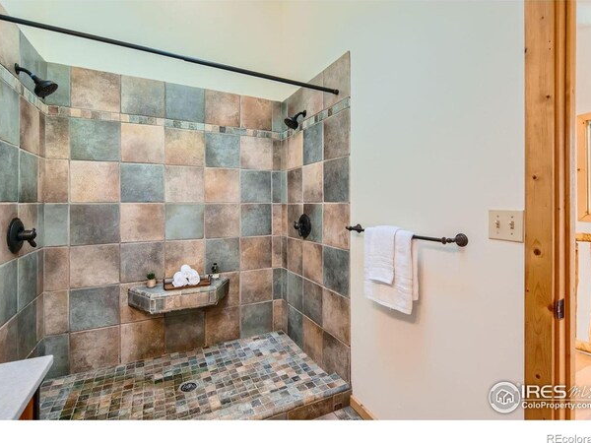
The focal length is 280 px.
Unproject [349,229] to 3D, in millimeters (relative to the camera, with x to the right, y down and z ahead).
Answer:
(315, 49, 1650)

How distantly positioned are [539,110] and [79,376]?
9.28ft

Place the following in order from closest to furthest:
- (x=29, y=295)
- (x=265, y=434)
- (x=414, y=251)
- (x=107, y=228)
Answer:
1. (x=265, y=434)
2. (x=414, y=251)
3. (x=29, y=295)
4. (x=107, y=228)

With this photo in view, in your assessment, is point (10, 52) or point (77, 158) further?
point (77, 158)

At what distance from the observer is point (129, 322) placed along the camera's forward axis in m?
2.07

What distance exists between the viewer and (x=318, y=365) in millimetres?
2030

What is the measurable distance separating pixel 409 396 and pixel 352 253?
78 cm

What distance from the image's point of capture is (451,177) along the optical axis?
1.17 meters

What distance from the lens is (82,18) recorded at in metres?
1.99

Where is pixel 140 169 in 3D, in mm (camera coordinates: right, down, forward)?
(-1135, -379, 2057)

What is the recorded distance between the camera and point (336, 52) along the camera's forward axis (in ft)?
6.14

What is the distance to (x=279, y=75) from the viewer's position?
2.64 metres

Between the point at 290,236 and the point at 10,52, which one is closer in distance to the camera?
the point at 10,52

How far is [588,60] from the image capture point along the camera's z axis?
2.38 m

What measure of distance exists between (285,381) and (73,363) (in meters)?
1.46

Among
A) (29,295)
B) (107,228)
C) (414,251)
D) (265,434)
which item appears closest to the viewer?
(265,434)

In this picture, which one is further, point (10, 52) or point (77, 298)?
point (77, 298)

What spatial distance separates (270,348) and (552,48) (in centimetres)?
233

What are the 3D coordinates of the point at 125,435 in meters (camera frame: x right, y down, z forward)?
(-0.48, 0.61, 0.79)

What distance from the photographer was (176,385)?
1815 millimetres

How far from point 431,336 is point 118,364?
2.11m

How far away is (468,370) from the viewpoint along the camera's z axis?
44.5 inches

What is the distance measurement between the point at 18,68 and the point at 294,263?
2.09 meters
